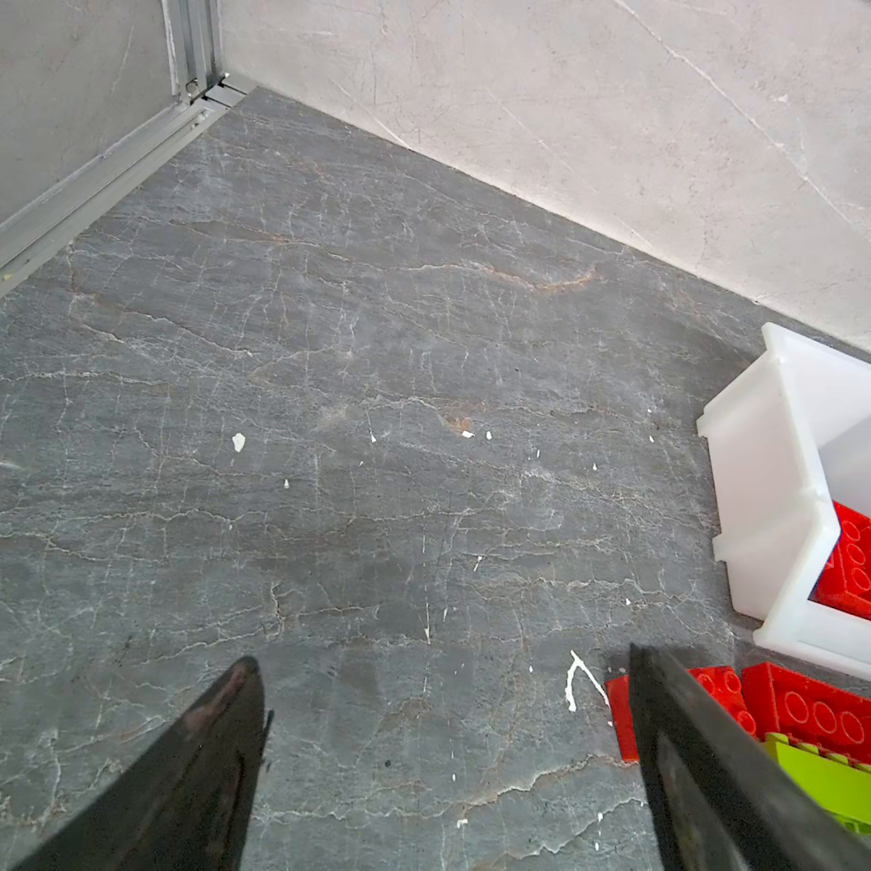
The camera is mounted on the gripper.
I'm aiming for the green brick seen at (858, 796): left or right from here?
right
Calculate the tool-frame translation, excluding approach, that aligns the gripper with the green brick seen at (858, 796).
18.2 centimeters to the right, then 15.4 centimeters down
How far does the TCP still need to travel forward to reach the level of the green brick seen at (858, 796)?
6.0 centimeters
